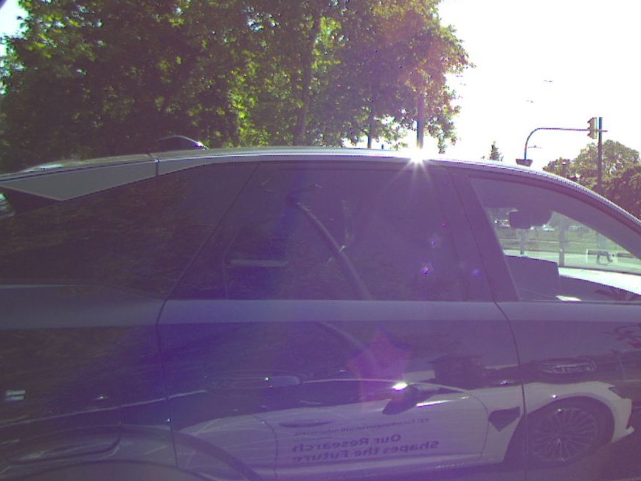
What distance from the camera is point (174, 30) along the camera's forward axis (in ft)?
89.0

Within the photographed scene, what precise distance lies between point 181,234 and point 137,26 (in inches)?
1095

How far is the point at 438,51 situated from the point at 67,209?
20.3 meters

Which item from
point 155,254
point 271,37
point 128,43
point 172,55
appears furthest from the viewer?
point 172,55

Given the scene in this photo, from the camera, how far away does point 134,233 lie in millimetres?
1944

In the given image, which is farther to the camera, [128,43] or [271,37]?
[128,43]

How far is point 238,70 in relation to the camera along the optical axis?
26770mm

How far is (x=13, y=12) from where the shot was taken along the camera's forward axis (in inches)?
733

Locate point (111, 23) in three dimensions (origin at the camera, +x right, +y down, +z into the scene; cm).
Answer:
(-729, -742, 2699)

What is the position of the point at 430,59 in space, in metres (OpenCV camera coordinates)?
(3.13, -4.96, 20.31)

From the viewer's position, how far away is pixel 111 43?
25778 millimetres

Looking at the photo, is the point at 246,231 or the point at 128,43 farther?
the point at 128,43

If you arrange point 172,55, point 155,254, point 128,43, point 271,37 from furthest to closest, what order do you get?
point 172,55 > point 128,43 > point 271,37 > point 155,254

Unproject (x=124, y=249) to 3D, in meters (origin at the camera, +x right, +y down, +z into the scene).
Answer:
(-0.46, 0.02, 1.84)

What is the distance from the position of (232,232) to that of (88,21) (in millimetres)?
30742

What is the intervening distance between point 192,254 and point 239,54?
25127mm

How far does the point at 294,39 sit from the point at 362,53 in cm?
194

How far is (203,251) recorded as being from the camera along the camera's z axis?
6.35 ft

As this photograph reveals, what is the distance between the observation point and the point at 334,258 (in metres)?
3.23

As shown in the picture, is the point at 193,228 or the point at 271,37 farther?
the point at 271,37

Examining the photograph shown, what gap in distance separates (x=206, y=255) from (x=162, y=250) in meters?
0.11

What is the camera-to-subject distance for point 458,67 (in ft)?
86.2

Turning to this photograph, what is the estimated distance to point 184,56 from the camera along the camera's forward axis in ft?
88.7
